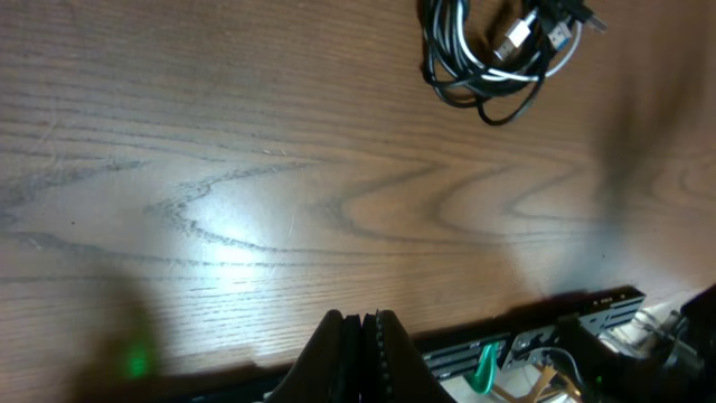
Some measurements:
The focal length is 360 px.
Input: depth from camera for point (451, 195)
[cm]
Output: 32.7 cm.
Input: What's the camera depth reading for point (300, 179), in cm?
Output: 26.0 cm.
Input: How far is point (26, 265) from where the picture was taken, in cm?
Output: 21.2 cm.
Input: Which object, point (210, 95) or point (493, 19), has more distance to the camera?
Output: Point (493, 19).
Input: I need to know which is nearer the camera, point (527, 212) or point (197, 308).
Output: Point (197, 308).
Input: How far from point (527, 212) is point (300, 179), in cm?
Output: 25.3 cm.
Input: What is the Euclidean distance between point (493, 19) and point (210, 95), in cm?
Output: 20.7 cm.
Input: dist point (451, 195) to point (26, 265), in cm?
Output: 30.5 cm.
